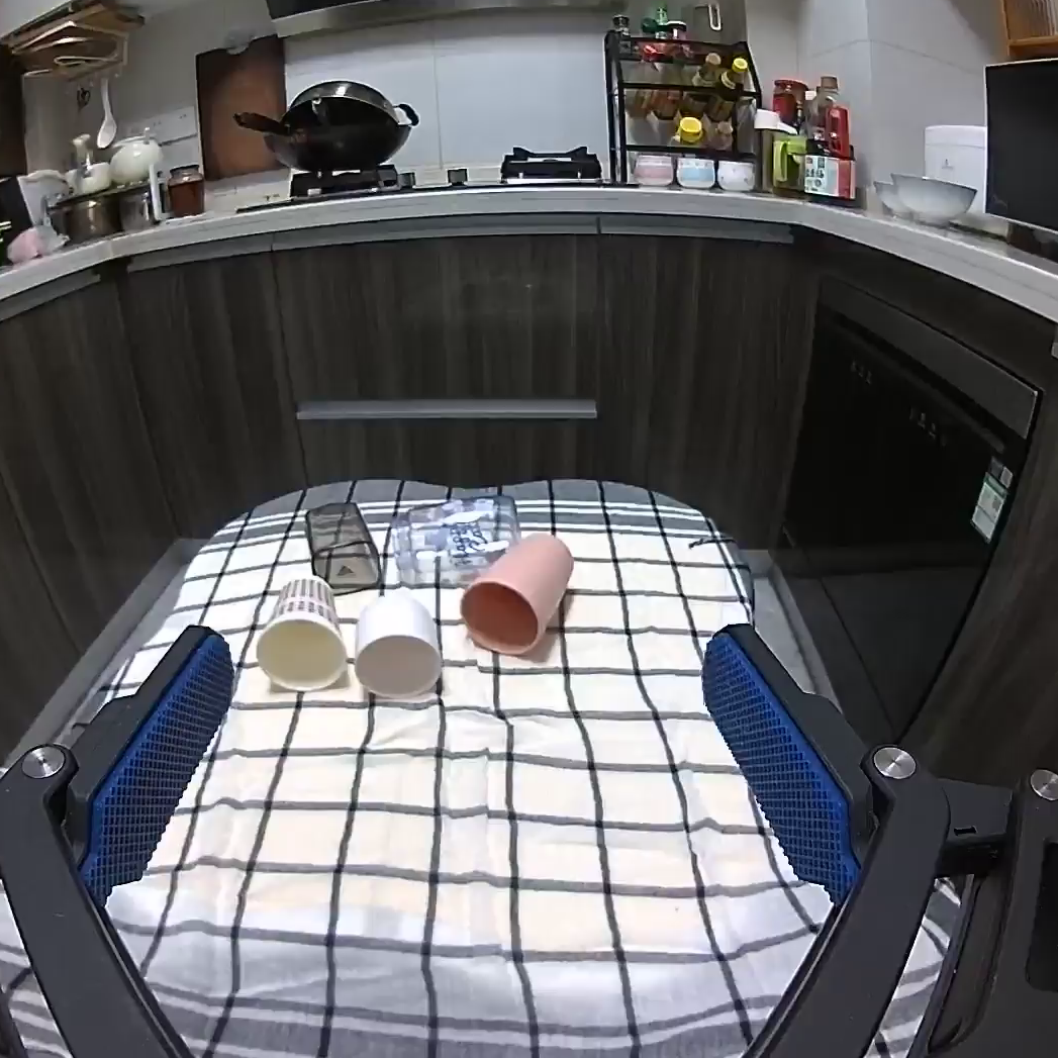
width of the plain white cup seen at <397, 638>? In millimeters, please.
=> About 62 mm.
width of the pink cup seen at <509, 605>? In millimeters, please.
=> About 67 mm.
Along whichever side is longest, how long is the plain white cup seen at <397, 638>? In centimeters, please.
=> About 8.8 cm.
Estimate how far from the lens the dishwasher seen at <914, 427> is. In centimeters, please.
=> About 66.5 cm.
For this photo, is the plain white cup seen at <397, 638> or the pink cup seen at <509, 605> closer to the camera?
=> The plain white cup.
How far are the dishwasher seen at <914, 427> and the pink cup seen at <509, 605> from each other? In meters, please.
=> About 0.592 m.
